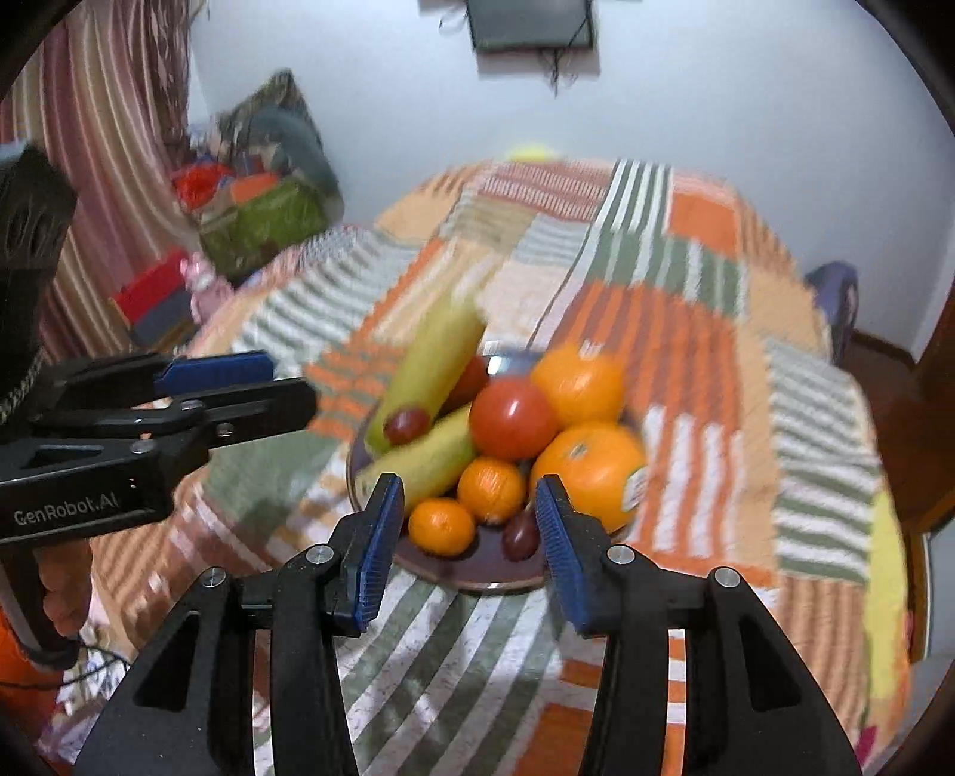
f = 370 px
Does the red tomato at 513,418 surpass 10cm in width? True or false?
false
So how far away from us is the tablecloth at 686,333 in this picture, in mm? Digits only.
288
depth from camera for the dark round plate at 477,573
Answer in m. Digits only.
0.171
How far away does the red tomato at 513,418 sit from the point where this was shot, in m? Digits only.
0.186
